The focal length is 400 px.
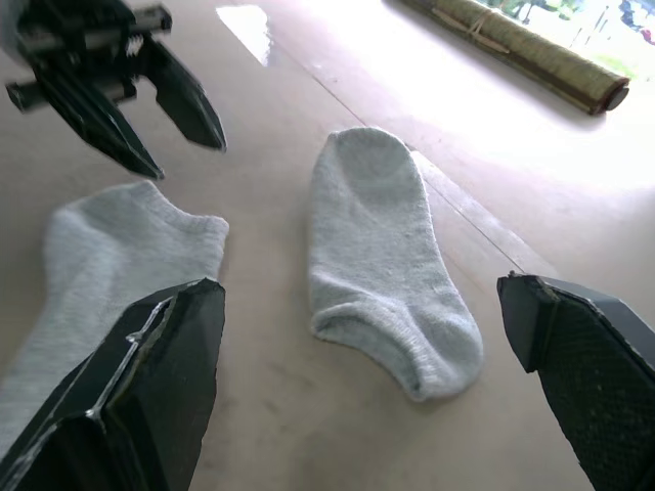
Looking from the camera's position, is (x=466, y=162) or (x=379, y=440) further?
(x=466, y=162)

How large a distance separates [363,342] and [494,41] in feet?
1.38

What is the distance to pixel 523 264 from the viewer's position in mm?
215

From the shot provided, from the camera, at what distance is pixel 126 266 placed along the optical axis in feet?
0.62

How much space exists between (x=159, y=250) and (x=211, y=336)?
125 millimetres

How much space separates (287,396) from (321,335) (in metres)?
0.03

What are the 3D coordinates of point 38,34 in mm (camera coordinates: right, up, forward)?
(-133, 98, 180)

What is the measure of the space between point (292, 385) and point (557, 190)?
225 millimetres

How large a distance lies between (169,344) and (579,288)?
0.08m

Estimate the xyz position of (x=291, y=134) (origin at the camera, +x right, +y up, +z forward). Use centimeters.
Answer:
(-2.5, 7.8, 28.0)

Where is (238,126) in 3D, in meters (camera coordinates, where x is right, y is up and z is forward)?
(-0.062, 0.084, 0.281)

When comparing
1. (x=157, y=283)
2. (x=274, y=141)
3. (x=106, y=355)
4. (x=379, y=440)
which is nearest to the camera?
(x=106, y=355)

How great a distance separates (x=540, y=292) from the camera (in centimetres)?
8.3

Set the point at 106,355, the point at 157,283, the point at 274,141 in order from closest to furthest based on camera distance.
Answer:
the point at 106,355, the point at 157,283, the point at 274,141

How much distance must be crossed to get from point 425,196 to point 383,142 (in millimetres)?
43

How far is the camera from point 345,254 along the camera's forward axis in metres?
0.21

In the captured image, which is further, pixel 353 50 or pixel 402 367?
pixel 353 50

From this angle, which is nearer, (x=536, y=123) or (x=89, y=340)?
(x=89, y=340)

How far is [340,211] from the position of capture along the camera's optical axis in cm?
22.8

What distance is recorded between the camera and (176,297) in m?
0.08

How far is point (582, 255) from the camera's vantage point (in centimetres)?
22.5

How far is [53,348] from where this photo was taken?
15.9 cm

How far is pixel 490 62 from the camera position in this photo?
424 mm
